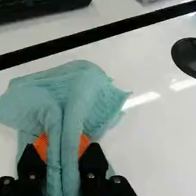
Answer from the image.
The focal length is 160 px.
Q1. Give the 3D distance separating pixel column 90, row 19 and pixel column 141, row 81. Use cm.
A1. 14.9

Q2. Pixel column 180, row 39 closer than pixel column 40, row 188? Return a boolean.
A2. False

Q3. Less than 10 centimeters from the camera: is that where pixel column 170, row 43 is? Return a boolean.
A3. False

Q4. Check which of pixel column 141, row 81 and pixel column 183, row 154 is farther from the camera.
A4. pixel column 141, row 81

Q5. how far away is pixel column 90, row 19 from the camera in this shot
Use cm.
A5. 31.6

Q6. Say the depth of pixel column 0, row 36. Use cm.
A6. 26.3

